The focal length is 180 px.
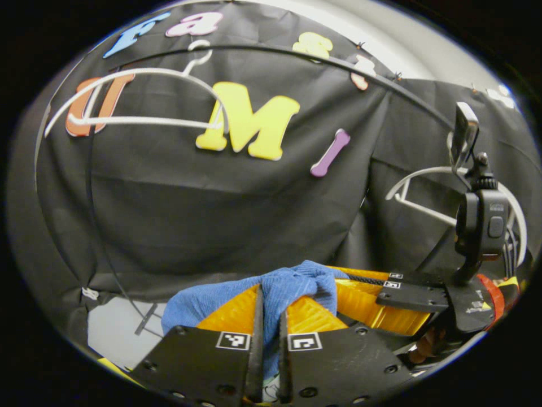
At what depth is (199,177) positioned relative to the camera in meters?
0.586

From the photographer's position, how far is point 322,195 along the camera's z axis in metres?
0.880

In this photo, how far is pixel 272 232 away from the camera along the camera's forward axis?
0.896 metres

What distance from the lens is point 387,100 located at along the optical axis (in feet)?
2.230

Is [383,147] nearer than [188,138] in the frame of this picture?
No

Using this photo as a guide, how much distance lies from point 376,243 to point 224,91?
1131 millimetres

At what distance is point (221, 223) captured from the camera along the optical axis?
73.5 cm

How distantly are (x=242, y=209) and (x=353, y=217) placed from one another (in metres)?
0.694

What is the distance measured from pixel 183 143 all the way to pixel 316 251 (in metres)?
0.994

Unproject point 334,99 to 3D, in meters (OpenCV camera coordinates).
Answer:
(0.271, -0.513, 0.628)

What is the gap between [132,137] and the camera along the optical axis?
16.51 inches

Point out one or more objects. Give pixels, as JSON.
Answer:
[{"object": "blue cloth", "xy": [205, 300]}, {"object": "bare white hanger", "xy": [137, 99]}]

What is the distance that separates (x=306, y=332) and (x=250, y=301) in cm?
5.0

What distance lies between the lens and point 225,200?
0.679 meters

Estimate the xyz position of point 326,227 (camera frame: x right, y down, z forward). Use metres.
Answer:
(0.323, 0.160, 1.016)

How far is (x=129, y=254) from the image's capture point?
24.31 inches

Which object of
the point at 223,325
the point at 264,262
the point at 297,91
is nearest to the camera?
the point at 223,325

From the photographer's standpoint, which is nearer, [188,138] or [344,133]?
[188,138]
